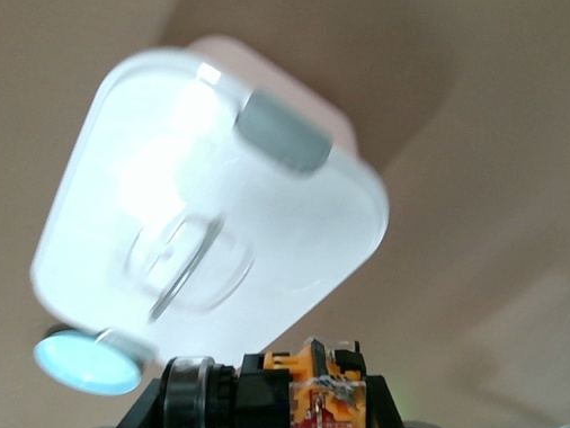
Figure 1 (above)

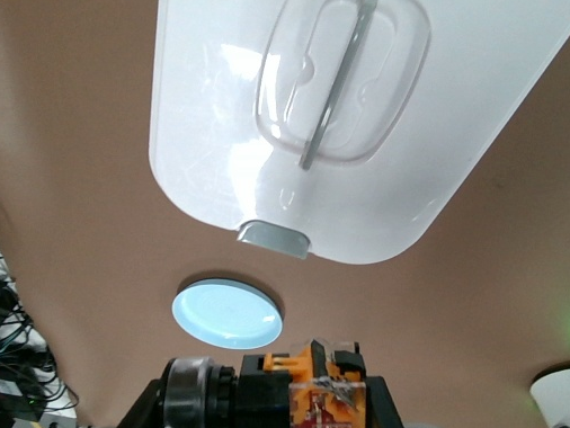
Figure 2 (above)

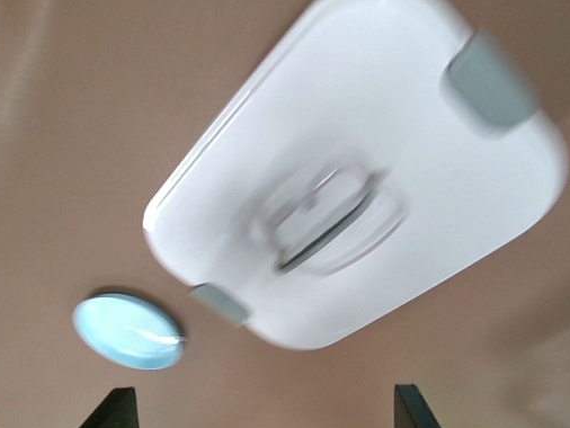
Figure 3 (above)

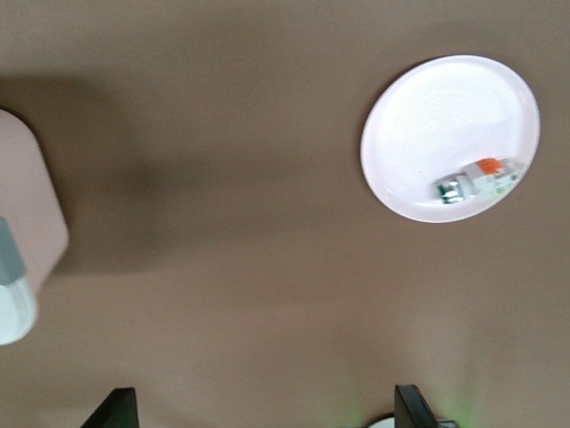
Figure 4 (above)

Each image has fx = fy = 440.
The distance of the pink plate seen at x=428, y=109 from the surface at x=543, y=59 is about 0.120 metres.
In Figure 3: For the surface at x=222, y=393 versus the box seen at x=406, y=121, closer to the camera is the box seen at x=406, y=121.
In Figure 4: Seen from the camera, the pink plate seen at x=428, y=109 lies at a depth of 0.464 metres.
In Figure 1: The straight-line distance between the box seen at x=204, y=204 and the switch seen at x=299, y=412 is 0.227 metres.
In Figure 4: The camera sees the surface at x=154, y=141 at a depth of 0.499 metres.
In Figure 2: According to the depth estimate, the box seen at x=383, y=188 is 0.335 metres from the camera.
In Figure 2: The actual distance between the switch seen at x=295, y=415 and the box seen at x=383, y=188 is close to 0.229 metres.
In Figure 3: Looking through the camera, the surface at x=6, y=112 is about 0.552 metres away.
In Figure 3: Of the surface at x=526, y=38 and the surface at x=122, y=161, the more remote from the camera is the surface at x=122, y=161.
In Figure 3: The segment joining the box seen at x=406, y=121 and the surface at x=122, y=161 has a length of 0.386 metres.
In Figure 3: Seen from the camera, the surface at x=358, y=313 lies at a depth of 0.423 metres.
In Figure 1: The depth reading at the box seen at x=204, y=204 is 0.340 metres.
